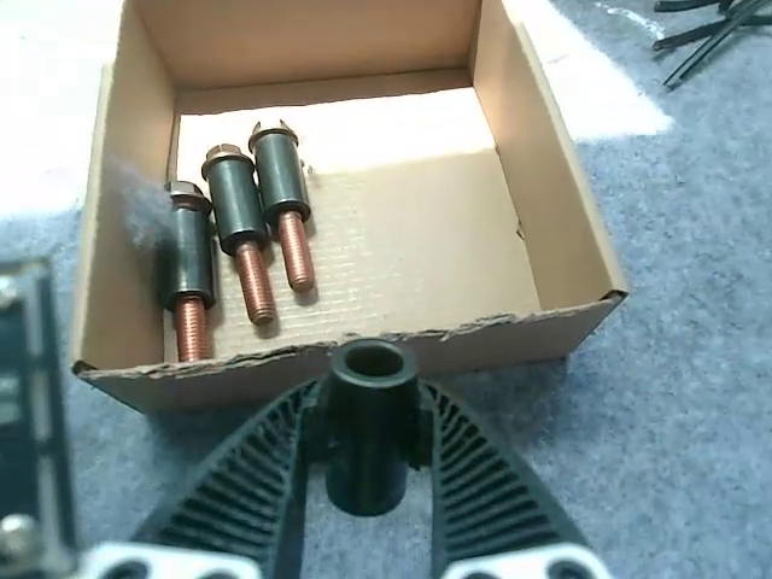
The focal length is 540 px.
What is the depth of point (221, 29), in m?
0.226
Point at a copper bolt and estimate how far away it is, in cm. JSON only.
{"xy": [253, 274], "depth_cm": 19.6}
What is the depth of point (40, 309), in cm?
19.7
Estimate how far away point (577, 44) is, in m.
0.281
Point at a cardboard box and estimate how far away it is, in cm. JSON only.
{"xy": [460, 240], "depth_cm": 22.1}
